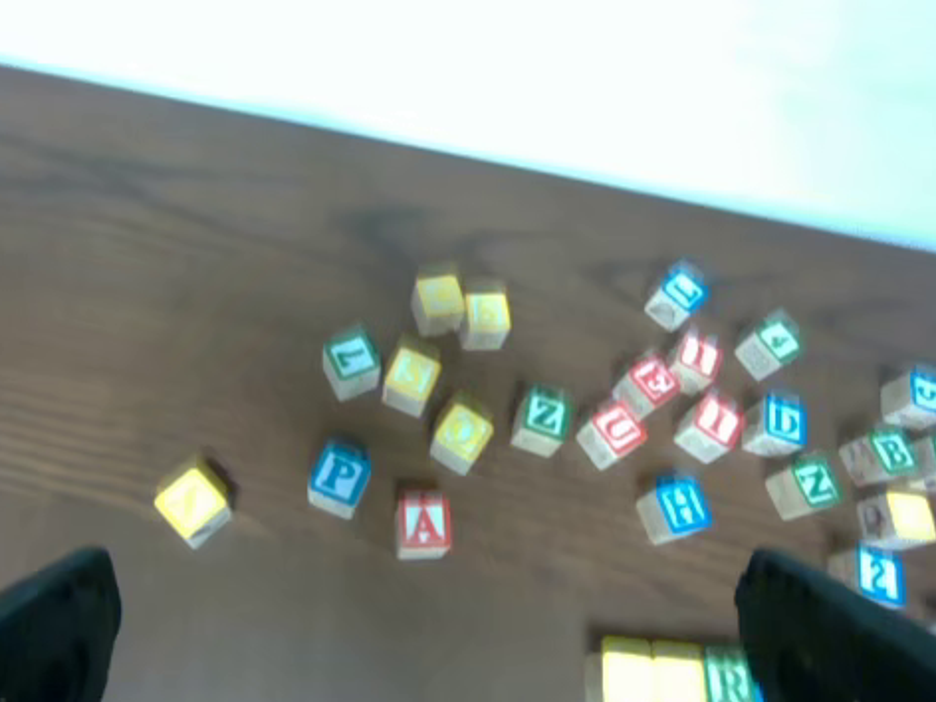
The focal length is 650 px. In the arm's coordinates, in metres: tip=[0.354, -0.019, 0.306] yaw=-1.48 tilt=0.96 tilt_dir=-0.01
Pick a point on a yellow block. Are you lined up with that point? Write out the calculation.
Yellow block: at (627, 653)
Spot straight below the gripper: (334, 674)
Offset right in the image ≈ 0.164 m
Offset up in the image ≈ 0.013 m
Image right, in the arm's axes = (cos(yaw), sin(yaw)) = (cos(-1.48), sin(-1.48)) = (0.091, -0.996)
Image up, in the arm's axes = (-sin(yaw), cos(yaw)) = (0.996, 0.091)
Move = offset right × image right + offset up × image up = 0.164 × (0.091, -0.996) + 0.013 × (0.996, 0.091) = (0.028, -0.162) m
New position = tip + move = (0.354, -0.019) + (0.028, -0.162) = (0.382, -0.181) m
Length of the move = √(0.028² + (-0.162)²) = 0.164 m
Lined up (within 0.02 m)? 0.164 ≥ 0.02, so no
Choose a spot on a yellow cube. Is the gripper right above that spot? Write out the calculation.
Yellow cube: at (191, 502)
Spot straight below the gripper: (334, 674)
Offset right in the image ≈ -0.089 m
Offset up in the image ≈ 0.086 m
Image right, in the arm's axes = (cos(yaw), sin(yaw)) = (cos(-1.48), sin(-1.48)) = (0.091, -0.996)
Image up, in the arm's axes = (-sin(yaw), cos(yaw)) = (0.996, 0.091)
Move = offset right × image right + offset up × image up = -0.089 × (0.091, -0.996) + 0.086 × (0.996, 0.091) = (0.078, 0.096) m
New position = tip + move = (0.354, -0.019) + (0.078, 0.096) = (0.432, 0.077) m
Length of the move = √(0.078² + 0.096²) = 0.124 m
Lined up (within 0.02 m)? 0.124 ≥ 0.02, so no
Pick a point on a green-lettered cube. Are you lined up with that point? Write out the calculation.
Green-lettered cube: at (544, 415)
Spot straight below the gripper: (334, 674)
Offset right in the image ≈ 0.125 m
Offset up in the image ≈ 0.155 m
Image right, in the arm's axes = (cos(yaw), sin(yaw)) = (cos(-1.48), sin(-1.48)) = (0.091, -0.996)
Image up, in the arm's axes = (-sin(yaw), cos(yaw)) = (0.996, 0.091)
Move = offset right × image right + offset up × image up = 0.125 × (0.091, -0.996) + 0.155 × (0.996, 0.091) = (0.166, -0.110) m
New position = tip + move = (0.354, -0.019) + (0.166, -0.110) = (0.520, -0.129) m
Length of the move = √(0.166² + (-0.110)²) = 0.199 m
Lined up (within 0.02 m)? 0.199 ≥ 0.02, so no
